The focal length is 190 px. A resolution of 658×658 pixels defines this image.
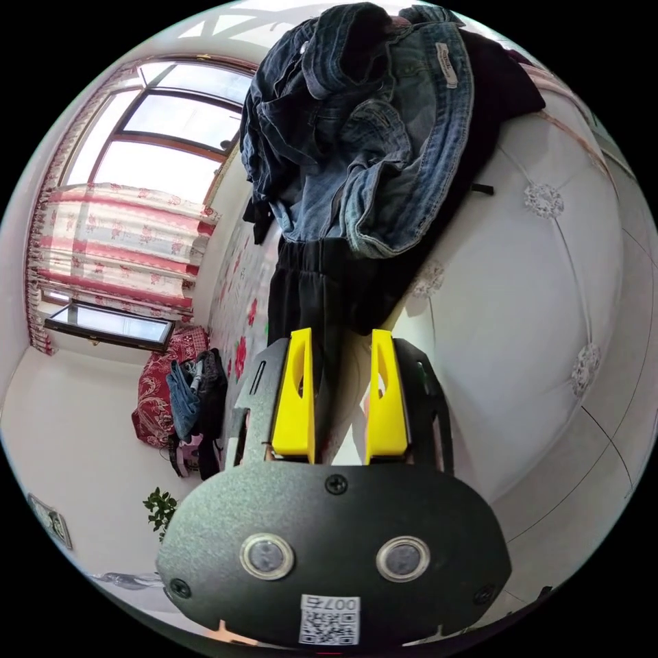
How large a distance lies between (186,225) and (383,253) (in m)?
2.253

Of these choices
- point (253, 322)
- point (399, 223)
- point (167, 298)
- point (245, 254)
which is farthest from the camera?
point (167, 298)

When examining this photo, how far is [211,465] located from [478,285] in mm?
1542

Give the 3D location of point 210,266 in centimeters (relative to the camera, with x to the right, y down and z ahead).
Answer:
(-132.4, -77.1, 181.4)

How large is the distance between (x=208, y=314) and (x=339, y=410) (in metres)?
2.401

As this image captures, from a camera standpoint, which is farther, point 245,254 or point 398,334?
point 245,254

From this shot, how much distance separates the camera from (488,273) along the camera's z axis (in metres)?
0.118

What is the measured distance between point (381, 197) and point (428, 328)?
0.460 ft

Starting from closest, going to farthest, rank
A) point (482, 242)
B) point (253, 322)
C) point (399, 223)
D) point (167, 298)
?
1. point (482, 242)
2. point (399, 223)
3. point (253, 322)
4. point (167, 298)

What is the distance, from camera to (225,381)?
0.851 metres

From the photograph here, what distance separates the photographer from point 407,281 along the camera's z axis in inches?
7.00

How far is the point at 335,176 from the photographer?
288mm

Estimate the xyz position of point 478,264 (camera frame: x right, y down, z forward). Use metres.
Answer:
(0.125, -0.060, 0.126)

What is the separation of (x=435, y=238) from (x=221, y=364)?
3.991ft

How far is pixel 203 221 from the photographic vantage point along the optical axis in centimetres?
151.1

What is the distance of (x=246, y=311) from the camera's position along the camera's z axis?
0.728 metres

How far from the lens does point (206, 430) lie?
2.701 feet

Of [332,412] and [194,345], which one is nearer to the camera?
[332,412]

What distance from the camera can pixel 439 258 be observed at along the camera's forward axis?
6.11 inches

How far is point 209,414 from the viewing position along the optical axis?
0.820 metres

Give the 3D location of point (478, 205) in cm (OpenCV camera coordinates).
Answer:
(13.9, -12.1, 12.2)

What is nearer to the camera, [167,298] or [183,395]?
[183,395]

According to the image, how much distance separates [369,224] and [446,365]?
146mm
